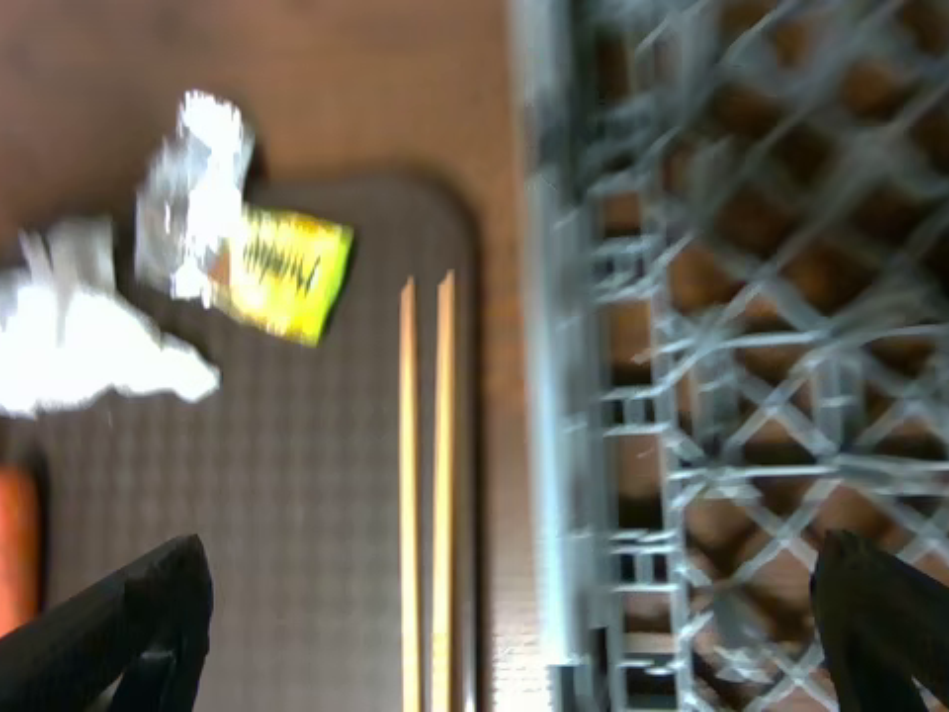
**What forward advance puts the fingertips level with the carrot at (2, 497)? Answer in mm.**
202 millimeters

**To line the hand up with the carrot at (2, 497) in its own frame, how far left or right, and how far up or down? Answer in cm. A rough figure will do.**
left 28 centimeters / down 14 centimeters

